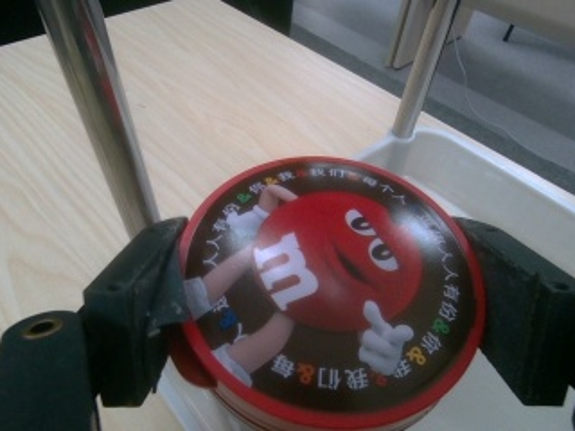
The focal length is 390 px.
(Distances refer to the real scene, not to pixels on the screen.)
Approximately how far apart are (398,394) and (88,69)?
9.1 centimetres

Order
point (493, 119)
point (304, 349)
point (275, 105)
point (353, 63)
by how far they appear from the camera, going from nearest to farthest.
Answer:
point (304, 349) < point (275, 105) < point (493, 119) < point (353, 63)

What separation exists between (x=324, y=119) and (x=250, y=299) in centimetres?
30.1

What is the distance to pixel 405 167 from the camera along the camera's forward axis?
10.34 inches

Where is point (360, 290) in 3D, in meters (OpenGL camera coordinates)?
(0.014, -0.015, -0.078)

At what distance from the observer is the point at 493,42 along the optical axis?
6.624 ft

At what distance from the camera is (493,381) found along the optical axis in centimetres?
19.6

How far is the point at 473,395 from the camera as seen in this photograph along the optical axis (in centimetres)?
19.3

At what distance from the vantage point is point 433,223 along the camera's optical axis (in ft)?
0.299

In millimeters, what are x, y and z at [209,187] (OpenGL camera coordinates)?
(-59, 21, -294)

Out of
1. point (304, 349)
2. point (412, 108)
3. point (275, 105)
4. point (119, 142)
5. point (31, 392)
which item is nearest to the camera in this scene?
point (31, 392)

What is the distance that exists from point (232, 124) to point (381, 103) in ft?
0.485

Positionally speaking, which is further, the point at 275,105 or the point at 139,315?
the point at 275,105

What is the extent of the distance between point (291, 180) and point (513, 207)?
0.641ft

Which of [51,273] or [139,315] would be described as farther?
[51,273]

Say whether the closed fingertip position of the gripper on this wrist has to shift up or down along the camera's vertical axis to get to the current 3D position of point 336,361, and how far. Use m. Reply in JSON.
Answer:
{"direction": "down", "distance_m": 0.020}

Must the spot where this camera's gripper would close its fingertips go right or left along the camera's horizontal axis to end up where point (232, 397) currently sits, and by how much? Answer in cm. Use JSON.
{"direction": "left", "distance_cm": 1.7}

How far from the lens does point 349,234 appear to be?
0.085 m

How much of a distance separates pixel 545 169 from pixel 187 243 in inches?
65.37

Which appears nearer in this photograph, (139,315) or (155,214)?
(139,315)

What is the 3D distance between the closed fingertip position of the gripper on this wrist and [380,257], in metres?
0.032

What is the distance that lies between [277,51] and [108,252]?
290mm

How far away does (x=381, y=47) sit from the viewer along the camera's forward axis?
1.851 metres

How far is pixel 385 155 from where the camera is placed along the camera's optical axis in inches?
9.57

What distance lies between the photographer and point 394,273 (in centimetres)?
8.2

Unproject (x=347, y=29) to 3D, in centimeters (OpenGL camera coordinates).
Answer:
(30.0, 92.7, -194.4)

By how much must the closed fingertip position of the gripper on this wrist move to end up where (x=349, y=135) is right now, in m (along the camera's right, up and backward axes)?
(0.047, 0.076, -0.230)
